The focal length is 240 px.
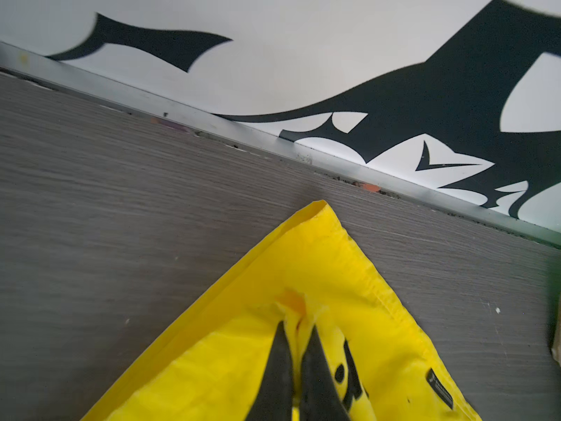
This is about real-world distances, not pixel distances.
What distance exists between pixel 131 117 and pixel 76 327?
0.539 feet

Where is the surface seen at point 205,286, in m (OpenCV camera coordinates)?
(-0.065, 0.063, 0.216)

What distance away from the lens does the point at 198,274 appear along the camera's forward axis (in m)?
0.22

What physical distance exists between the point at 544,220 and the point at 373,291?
38.5cm

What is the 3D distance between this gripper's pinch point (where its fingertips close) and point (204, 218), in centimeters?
15.4

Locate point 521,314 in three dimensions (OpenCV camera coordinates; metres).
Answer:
(0.349, 0.141, 0.325)

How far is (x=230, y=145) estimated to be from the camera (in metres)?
0.26

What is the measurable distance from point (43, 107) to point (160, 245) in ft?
0.46

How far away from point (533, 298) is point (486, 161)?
0.24 meters

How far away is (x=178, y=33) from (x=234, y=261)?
0.584 feet

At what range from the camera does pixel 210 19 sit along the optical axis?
0.16 meters

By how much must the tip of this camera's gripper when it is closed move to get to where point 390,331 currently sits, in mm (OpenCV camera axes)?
(108, 68, 142)

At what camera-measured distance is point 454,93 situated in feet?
0.58

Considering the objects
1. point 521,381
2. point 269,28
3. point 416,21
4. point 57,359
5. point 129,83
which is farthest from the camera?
point 521,381

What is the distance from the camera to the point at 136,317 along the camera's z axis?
199mm

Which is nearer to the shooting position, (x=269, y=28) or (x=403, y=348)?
(x=269, y=28)

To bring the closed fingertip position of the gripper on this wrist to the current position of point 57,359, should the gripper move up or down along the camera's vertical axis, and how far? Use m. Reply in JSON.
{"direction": "down", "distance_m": 0.052}

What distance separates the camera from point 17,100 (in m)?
0.20

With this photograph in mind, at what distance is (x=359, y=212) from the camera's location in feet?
0.89

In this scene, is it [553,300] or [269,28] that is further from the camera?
[553,300]

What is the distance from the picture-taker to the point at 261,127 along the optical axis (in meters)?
0.27

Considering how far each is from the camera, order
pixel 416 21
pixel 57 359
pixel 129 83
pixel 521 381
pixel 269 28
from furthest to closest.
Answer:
pixel 521 381
pixel 129 83
pixel 57 359
pixel 269 28
pixel 416 21

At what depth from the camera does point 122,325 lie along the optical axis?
0.20m

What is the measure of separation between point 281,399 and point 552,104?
0.27m

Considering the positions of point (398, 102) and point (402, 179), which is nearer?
point (398, 102)

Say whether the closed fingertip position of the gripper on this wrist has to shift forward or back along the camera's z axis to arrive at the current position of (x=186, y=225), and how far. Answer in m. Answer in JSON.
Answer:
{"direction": "forward", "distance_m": 0.123}

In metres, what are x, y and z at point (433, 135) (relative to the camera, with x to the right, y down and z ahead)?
(0.158, -0.072, 0.230)
